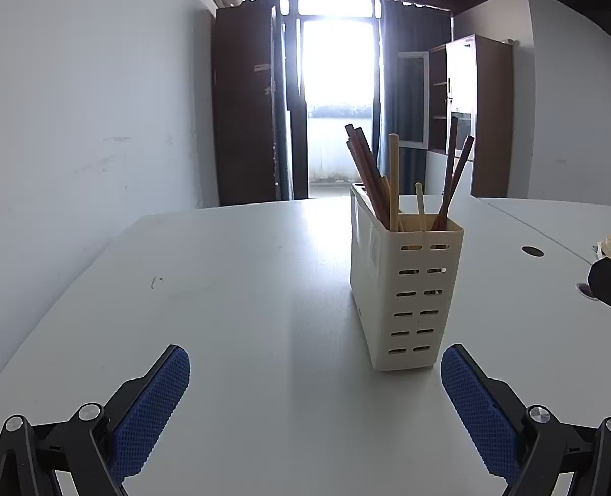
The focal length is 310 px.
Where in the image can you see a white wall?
(55, 156)

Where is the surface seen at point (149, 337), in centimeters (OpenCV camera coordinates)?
(-24.3, 13.6, 42.8)

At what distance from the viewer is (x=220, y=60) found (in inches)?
74.60

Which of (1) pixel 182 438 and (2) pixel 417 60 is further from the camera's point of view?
(2) pixel 417 60

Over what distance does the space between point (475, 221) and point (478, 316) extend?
0.507 meters

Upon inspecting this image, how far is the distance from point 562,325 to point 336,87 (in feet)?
10.549

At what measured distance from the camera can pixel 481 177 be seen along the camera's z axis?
216.7cm

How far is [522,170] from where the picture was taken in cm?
197.5

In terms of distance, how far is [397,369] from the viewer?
0.354 meters

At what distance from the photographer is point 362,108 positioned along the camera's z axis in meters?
3.106

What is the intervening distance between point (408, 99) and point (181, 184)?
2.486 m

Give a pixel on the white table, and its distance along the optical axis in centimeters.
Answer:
(233, 314), 48.5 centimeters

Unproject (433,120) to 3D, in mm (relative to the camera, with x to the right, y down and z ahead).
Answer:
(1204, -1228, 2626)

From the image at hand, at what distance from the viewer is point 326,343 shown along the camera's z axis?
0.421 meters

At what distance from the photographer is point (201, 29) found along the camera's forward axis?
1502mm

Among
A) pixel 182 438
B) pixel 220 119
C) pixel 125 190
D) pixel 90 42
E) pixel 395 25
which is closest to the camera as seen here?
pixel 182 438

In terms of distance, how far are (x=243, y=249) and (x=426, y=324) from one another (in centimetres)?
47.8

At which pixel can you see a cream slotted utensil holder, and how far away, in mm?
(406, 293), 309 mm

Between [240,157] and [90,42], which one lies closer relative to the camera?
[90,42]

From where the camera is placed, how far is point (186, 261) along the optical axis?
0.656 metres
